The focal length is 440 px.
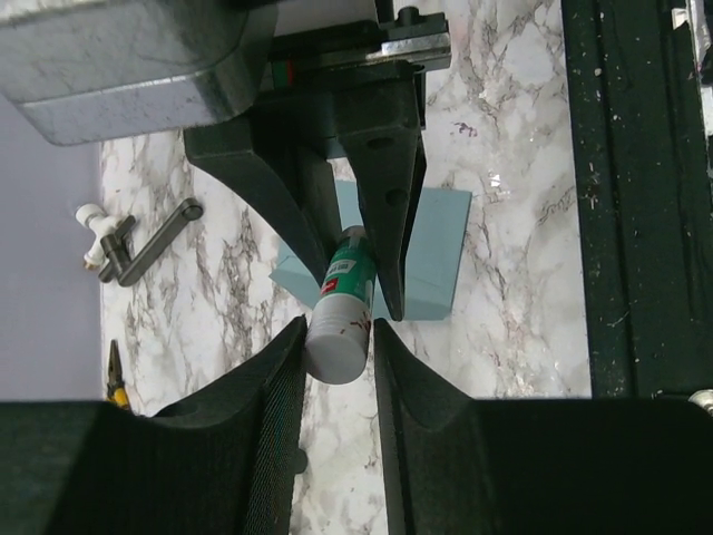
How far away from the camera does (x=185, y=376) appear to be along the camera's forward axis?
0.607 metres

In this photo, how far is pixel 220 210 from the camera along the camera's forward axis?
1.903ft

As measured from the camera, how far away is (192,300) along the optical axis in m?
0.603

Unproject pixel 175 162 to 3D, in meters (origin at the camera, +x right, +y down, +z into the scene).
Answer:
(-0.267, -0.160, 0.627)

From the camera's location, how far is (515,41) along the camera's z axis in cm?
39.7

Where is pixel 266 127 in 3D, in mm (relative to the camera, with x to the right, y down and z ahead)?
(-28, -43, 128)

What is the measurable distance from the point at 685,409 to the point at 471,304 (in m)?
0.387

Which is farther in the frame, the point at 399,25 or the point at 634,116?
the point at 634,116

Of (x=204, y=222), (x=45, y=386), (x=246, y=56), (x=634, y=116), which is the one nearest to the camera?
(x=246, y=56)

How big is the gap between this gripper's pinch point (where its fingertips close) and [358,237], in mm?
50

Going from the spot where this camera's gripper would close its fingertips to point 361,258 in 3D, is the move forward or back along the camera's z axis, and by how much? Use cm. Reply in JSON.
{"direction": "forward", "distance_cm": 2.2}

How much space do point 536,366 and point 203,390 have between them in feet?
1.162

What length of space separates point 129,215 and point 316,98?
0.636 metres

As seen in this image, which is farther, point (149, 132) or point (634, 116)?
point (634, 116)

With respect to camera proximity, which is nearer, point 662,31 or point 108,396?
point 662,31

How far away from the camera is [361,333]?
0.132m

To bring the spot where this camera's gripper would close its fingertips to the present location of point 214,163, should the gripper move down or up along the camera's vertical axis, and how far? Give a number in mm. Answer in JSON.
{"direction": "up", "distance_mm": 50}

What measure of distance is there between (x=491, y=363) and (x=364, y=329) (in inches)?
11.74

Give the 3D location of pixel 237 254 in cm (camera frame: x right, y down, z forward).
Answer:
(-15.8, -2.3, 56.2)

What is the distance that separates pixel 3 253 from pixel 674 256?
794 mm

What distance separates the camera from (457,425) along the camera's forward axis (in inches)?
1.51

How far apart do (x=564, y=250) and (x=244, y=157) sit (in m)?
0.327

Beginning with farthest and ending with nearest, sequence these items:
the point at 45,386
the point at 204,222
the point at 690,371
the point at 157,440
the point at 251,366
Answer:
the point at 45,386
the point at 204,222
the point at 690,371
the point at 251,366
the point at 157,440

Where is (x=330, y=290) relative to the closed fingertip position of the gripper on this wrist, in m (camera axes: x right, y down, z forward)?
(-0.003, -0.013, 0.000)

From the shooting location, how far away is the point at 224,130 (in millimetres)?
119

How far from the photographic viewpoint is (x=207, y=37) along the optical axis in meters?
0.061

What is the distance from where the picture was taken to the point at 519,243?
1.285 ft
